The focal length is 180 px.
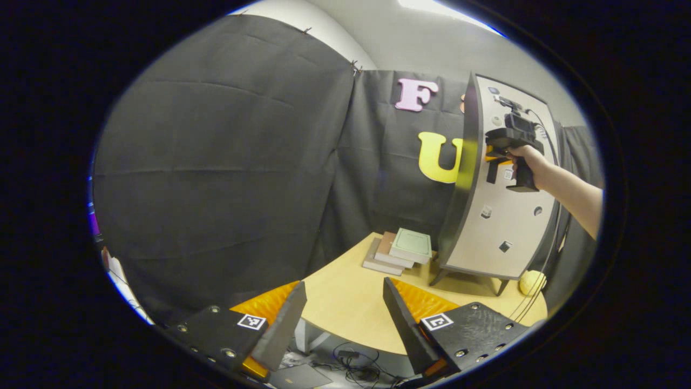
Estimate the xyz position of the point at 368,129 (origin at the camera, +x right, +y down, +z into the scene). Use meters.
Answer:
(0.164, -0.523, 1.094)

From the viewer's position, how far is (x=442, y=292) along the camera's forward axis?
1.732 feet

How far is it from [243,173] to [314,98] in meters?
0.66

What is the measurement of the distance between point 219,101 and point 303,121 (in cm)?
49.3

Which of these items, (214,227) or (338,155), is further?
(338,155)

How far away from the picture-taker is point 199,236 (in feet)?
1.76

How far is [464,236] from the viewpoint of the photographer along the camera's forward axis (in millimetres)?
485

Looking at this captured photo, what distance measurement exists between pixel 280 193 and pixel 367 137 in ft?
2.27

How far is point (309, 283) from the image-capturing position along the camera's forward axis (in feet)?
1.73

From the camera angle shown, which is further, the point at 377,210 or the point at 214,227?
the point at 377,210

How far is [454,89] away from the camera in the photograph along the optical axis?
85.7 cm

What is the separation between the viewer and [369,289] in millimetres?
543

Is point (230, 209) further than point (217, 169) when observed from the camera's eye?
Yes

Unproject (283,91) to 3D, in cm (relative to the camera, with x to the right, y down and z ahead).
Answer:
(-31.4, -60.9, 68.7)

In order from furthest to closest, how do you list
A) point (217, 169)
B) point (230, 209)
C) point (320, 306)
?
point (230, 209) → point (217, 169) → point (320, 306)

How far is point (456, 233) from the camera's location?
496mm

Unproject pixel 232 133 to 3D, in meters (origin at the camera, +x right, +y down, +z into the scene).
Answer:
(-0.468, -0.301, 0.564)

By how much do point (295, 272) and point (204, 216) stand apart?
74.4cm

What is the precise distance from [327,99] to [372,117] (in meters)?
0.35

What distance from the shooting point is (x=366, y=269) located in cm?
67.6

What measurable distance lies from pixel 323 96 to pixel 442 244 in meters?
1.17

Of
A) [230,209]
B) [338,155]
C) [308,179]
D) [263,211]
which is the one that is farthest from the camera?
[338,155]

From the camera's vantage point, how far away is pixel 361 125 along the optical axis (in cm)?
110.1
